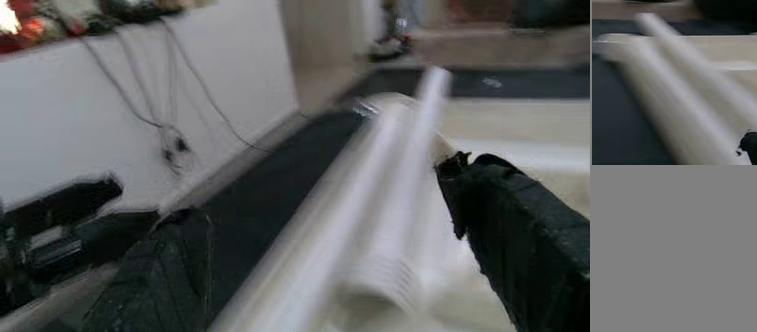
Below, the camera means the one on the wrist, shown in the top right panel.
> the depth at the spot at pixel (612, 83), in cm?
41.0 cm
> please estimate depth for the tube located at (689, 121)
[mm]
285 mm
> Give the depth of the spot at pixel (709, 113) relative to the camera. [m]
0.301 m
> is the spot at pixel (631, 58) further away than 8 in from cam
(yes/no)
Yes
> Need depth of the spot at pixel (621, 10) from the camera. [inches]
41.5 in
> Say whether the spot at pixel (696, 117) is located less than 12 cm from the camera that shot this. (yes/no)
No
